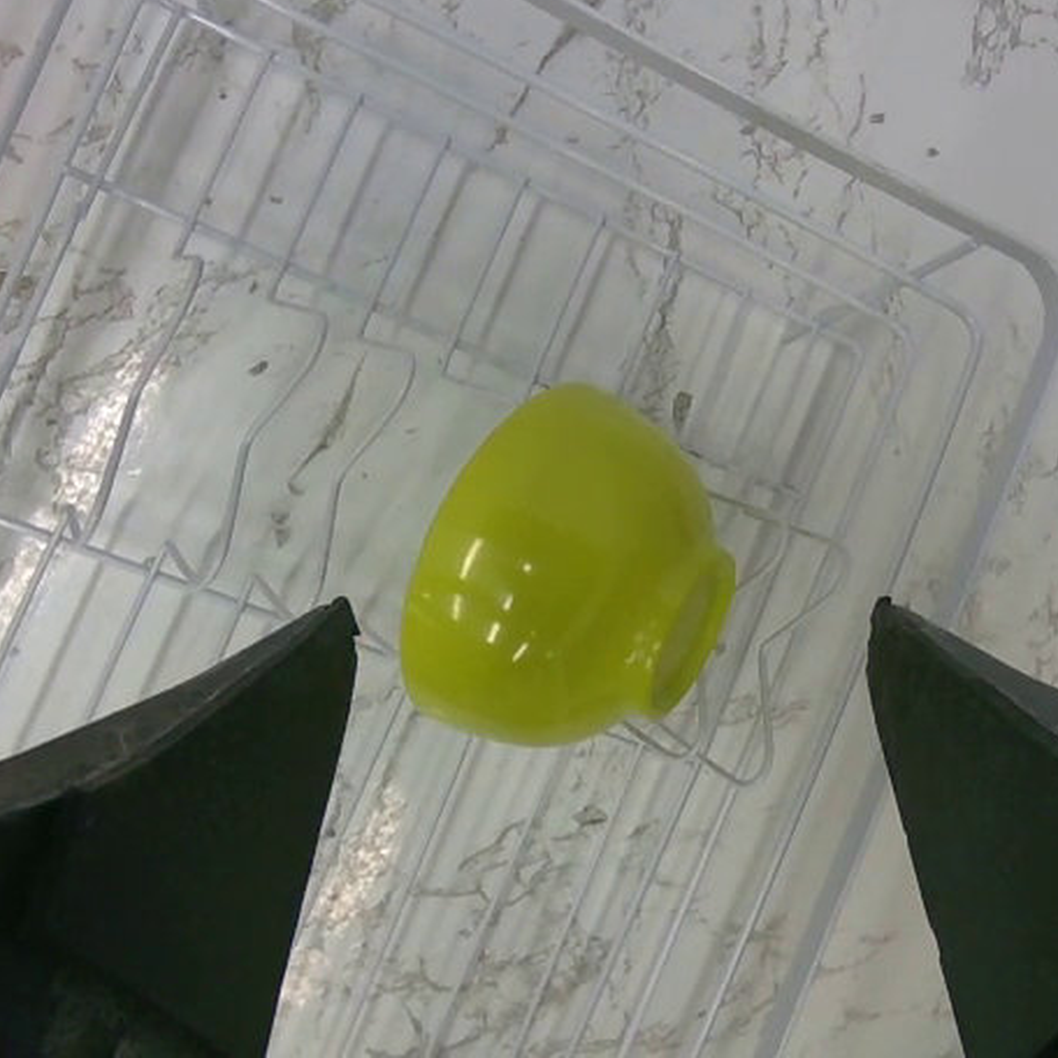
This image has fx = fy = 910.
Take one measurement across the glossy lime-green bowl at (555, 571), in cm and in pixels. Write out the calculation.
Real size ≈ 9.7 cm
Edges: (496, 739), (653, 426)
Size in pixels = sqrt((653 - 496)^2 + (739 - 426)^2) = 350 px
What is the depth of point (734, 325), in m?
0.354
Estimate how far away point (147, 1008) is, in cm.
8.5
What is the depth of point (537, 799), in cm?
34.6
